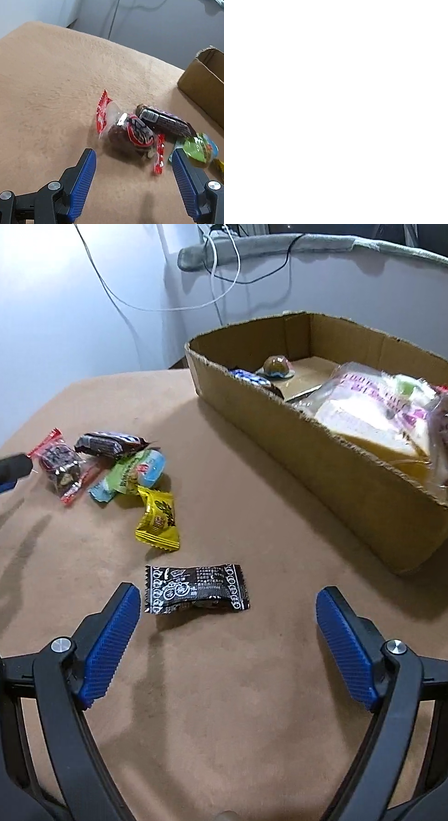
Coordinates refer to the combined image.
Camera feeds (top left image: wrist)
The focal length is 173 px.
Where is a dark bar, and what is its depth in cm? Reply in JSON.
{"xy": [165, 120], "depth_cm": 18.8}
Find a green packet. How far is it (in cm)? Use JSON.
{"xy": [199, 148], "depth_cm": 18.7}
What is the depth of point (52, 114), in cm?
16.1
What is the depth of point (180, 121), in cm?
19.5
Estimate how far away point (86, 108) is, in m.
0.184
